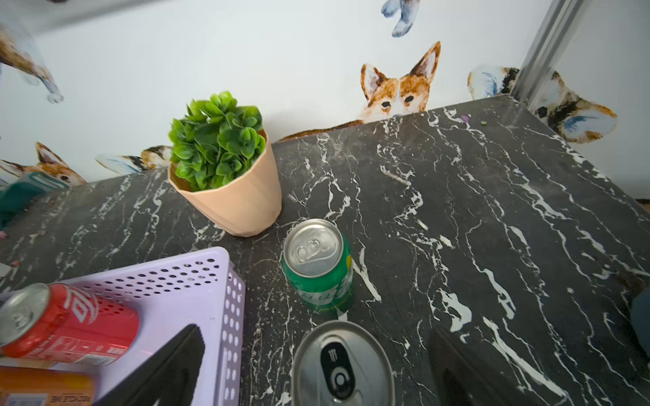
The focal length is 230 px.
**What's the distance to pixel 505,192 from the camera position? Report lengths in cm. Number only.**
32.7

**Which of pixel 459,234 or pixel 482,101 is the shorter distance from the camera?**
pixel 459,234

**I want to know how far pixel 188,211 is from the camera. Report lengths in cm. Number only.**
42.8

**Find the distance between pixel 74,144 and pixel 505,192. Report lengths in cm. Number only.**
84.5

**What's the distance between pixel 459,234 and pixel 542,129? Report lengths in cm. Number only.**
25.6

